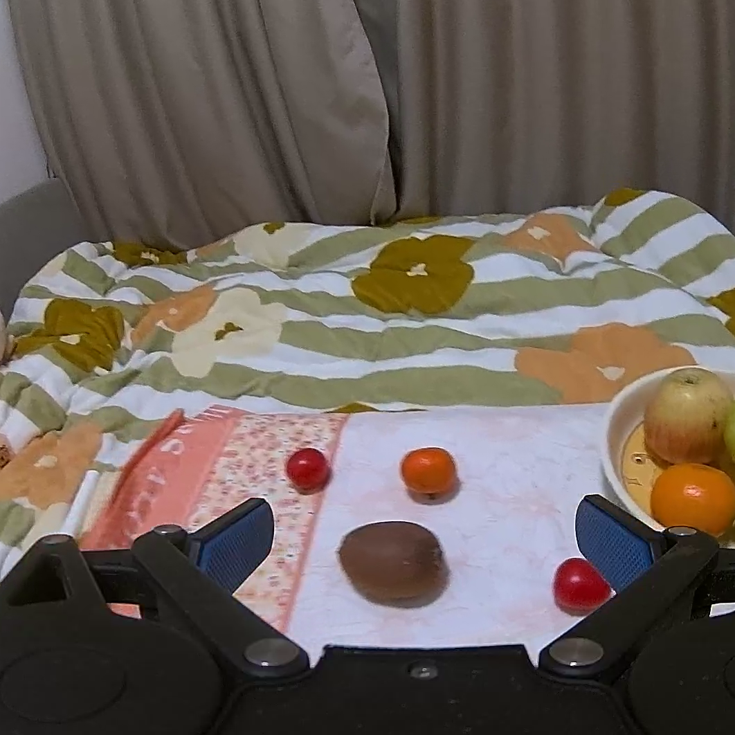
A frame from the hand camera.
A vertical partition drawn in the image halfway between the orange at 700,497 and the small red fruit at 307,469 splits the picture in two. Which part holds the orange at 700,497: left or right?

right

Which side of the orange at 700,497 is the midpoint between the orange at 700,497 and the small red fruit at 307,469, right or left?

left

